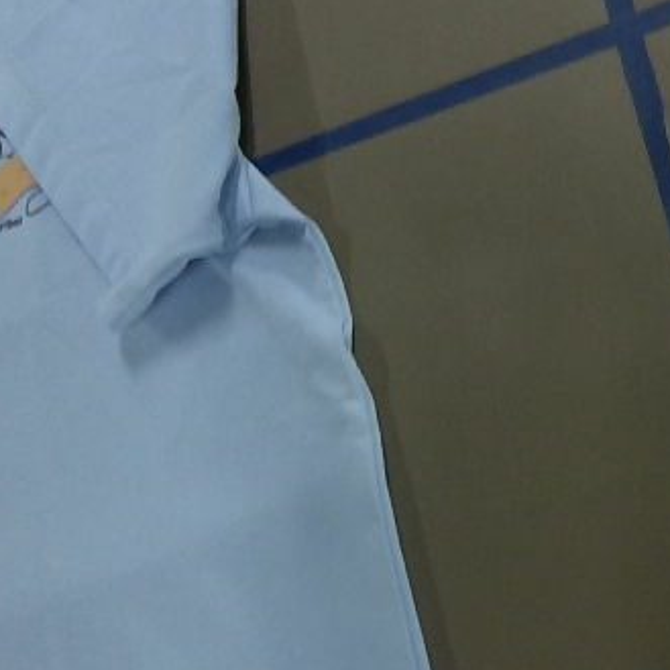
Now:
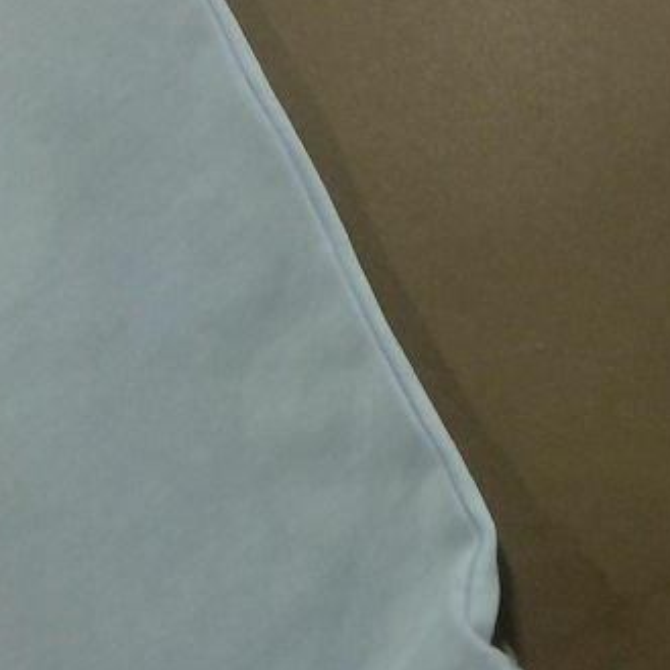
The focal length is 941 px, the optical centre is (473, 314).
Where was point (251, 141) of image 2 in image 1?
out of view
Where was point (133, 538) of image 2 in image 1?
out of view
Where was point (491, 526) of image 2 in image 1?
out of view
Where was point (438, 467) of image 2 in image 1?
out of view
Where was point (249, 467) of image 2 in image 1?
out of view
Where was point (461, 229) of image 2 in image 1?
out of view
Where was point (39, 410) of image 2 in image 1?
out of view
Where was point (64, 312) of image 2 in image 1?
out of view
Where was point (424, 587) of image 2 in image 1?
out of view
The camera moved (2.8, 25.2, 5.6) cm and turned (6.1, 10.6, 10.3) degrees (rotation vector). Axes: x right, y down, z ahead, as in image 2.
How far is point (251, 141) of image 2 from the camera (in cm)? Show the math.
In image 1: out of view, so can't triangulate
Estimated depth ≈ 21.6 cm
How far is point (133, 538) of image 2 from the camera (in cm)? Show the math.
In image 1: out of view, so can't triangulate
Estimated depth ≈ 19.5 cm
